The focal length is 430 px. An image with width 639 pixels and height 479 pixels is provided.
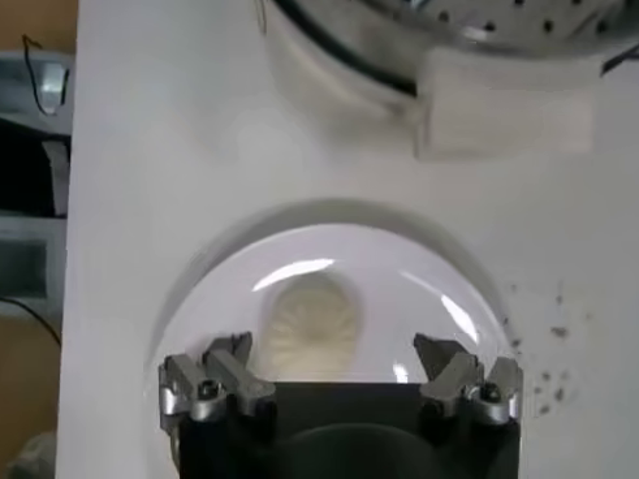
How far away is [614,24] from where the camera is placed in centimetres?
24.7

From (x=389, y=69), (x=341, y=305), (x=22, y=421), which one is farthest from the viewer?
(x=22, y=421)

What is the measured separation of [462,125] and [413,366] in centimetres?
23.7

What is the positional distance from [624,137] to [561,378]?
0.754 ft

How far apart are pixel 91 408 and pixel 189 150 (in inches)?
9.48

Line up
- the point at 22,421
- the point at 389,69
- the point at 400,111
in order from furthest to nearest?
the point at 22,421, the point at 400,111, the point at 389,69

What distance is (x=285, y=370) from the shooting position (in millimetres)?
354

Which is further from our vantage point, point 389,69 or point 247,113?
point 247,113

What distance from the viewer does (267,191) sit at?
38.2 centimetres

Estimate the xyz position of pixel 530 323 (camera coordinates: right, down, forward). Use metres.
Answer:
(0.190, 0.076, 0.384)

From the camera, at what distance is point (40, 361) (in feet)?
3.456

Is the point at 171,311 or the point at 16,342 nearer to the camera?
the point at 171,311

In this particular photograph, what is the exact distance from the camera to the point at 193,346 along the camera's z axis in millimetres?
351

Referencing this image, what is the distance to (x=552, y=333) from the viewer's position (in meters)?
0.384

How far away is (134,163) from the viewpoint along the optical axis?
14.91 inches

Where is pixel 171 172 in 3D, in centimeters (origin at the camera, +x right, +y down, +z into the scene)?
(-13.3, -6.0, 38.0)

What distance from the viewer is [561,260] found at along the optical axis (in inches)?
15.30

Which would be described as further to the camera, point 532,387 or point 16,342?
point 16,342

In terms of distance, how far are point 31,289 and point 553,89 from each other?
3.254ft

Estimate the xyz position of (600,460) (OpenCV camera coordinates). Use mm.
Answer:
(251, 197, 379)

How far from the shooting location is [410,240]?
0.358 meters

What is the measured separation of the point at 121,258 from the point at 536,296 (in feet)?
1.224

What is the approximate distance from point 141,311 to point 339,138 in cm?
23.4
